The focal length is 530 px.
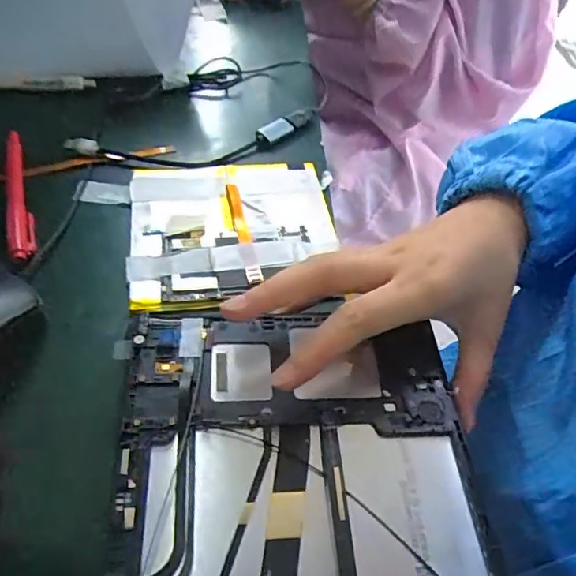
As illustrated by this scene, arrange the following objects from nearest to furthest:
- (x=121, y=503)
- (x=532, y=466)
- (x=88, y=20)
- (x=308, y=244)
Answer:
(x=121, y=503), (x=532, y=466), (x=308, y=244), (x=88, y=20)

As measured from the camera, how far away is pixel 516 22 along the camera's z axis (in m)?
0.549

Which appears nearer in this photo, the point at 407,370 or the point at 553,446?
the point at 553,446

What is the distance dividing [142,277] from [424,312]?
6.48 inches

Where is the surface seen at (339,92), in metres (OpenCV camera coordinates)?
(0.069, -0.260, 0.702)

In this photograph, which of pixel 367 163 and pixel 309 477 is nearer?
pixel 309 477

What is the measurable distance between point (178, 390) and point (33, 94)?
31.3 cm

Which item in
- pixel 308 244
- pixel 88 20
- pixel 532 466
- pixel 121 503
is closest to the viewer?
pixel 121 503

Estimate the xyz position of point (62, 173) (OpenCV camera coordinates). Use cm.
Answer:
(-15.4, -7.8, 36.0)

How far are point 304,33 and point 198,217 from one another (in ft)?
1.424

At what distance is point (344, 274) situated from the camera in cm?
23.5

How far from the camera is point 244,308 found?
21.9 cm

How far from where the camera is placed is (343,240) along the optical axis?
80.6 cm

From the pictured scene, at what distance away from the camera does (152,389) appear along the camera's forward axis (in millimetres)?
237

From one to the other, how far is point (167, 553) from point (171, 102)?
351 millimetres

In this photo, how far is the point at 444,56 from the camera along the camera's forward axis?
557mm

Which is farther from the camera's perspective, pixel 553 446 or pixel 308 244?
pixel 308 244

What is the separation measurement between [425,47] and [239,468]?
51.0 cm

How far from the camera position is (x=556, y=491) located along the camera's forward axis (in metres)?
0.209

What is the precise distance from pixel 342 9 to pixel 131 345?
0.566 m

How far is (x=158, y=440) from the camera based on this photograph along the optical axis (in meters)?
0.223

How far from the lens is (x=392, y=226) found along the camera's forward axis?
31.31 inches

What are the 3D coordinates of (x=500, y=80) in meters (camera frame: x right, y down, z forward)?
(0.228, -0.223, 0.567)
